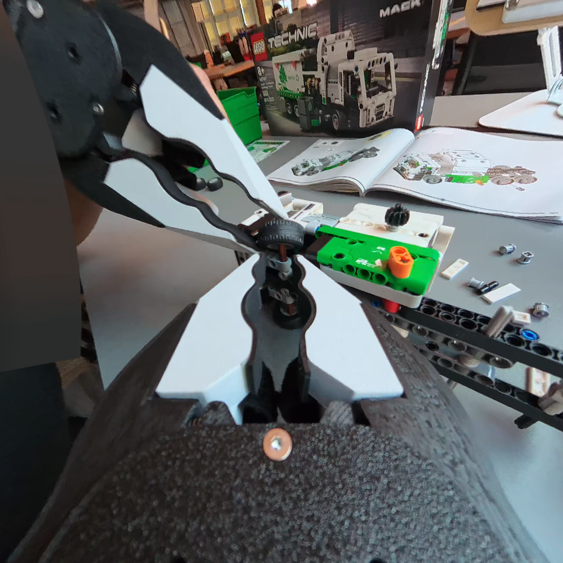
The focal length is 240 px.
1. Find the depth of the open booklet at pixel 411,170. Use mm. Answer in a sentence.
The distance between the lens and the open booklet at pixel 411,170 is 302 mm.
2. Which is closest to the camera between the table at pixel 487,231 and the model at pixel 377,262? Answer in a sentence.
When the table at pixel 487,231 and the model at pixel 377,262 are compared by distance to the camera, the closer is the model.
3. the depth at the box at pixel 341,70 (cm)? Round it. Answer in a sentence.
The box at pixel 341,70 appears at a camera distance of 40 cm.
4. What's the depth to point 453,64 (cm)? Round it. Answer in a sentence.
From the lens, point 453,64 is about 128 cm away.
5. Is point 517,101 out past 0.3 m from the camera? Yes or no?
Yes.
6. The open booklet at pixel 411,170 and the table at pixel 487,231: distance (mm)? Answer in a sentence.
The straight-line distance between the open booklet at pixel 411,170 and the table at pixel 487,231 is 125 mm.
